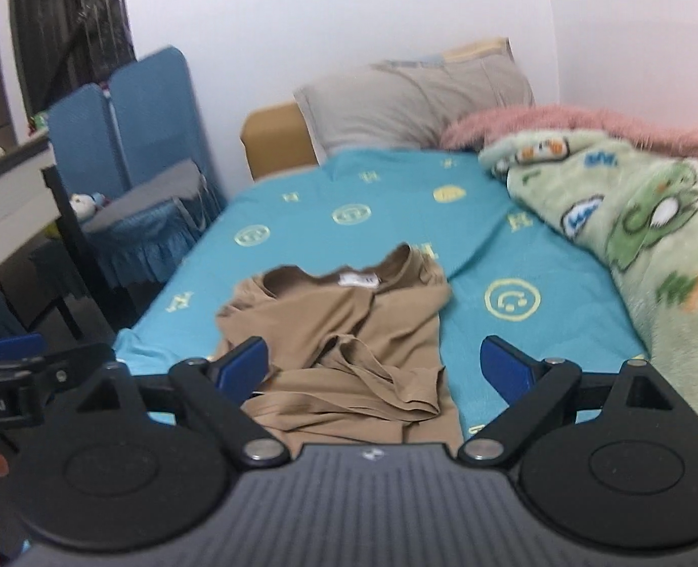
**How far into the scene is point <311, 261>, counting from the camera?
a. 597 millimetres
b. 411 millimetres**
a

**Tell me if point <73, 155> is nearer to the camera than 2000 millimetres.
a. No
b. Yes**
b

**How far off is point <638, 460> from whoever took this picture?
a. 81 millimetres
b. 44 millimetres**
b

